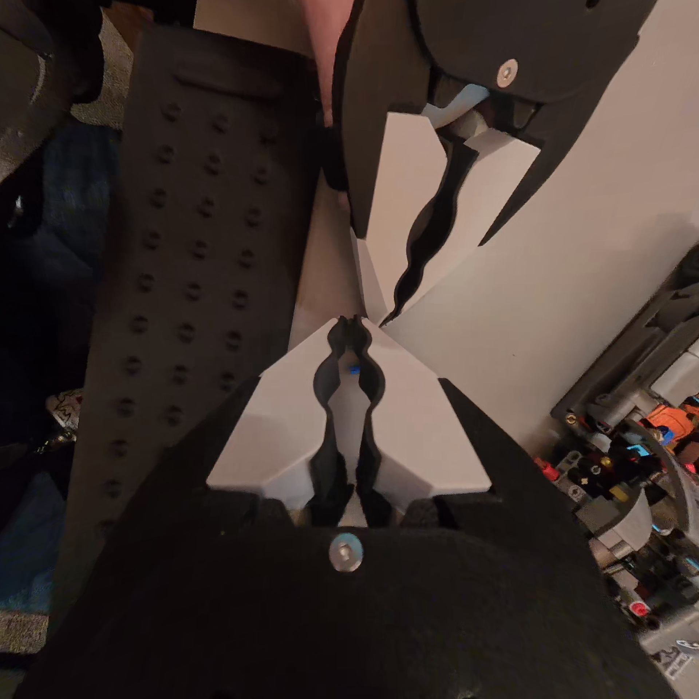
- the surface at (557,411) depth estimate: 18.0 cm
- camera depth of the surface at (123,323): 14.9 cm
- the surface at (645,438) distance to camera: 14.0 cm
